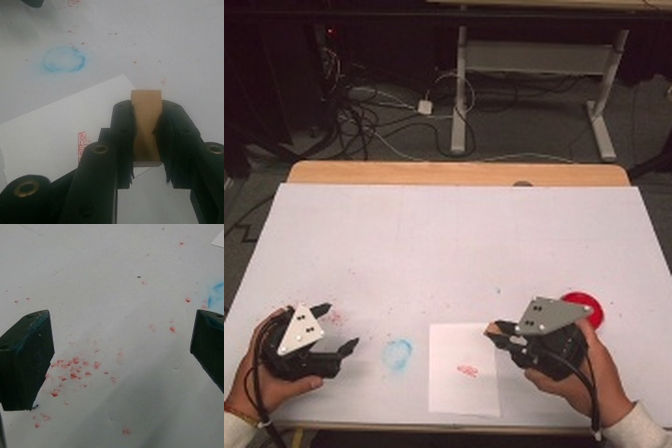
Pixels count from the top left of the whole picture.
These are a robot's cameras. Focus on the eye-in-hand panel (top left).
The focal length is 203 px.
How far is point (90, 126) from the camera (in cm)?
19.8
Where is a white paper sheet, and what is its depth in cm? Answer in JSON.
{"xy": [48, 135], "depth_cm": 18.9}
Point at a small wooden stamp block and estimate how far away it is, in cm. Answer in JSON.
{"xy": [145, 122], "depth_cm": 10.1}
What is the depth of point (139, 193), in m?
0.170
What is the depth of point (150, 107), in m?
0.103
